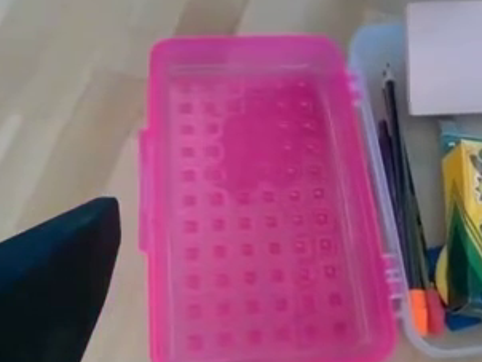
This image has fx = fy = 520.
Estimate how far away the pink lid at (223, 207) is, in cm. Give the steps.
Actual size ~ 15.0 cm
Edges: (140, 215), (372, 195)
Size in pixels = sqrt((372 - 140)**2 + (215 - 195)**2) = 233 px
Distance = focal length * actual size / size in pixels = 520 * 15.0 / 233 = 33.5 cm
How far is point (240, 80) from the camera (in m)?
0.38
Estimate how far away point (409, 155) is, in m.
0.35
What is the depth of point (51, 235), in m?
0.09
